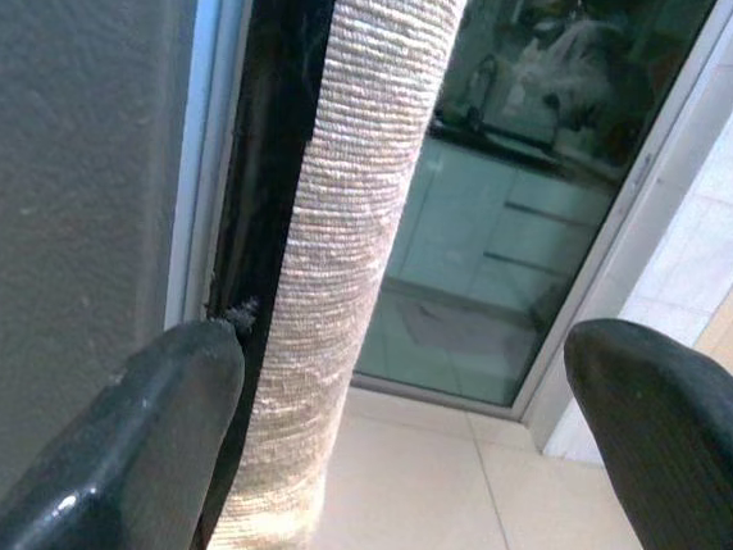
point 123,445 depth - 6.0 centimeters
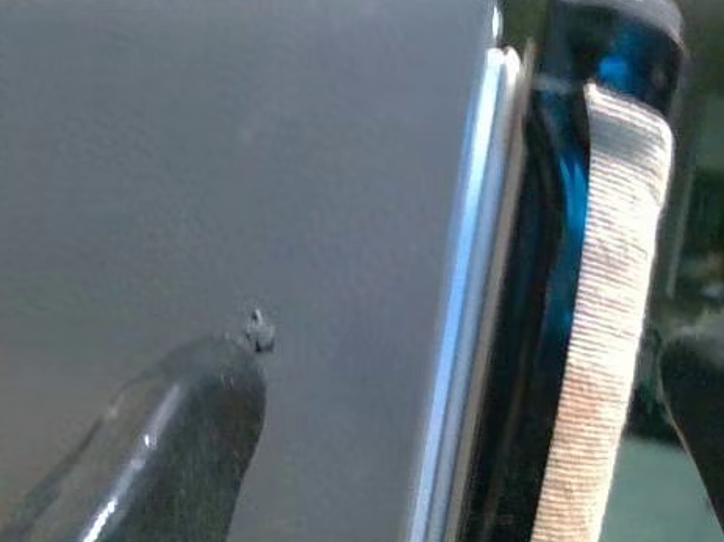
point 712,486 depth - 7.4 centimeters
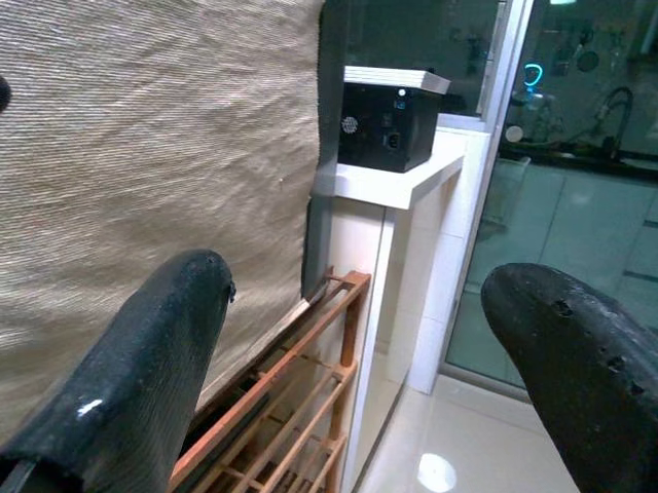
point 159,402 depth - 6.4 centimeters
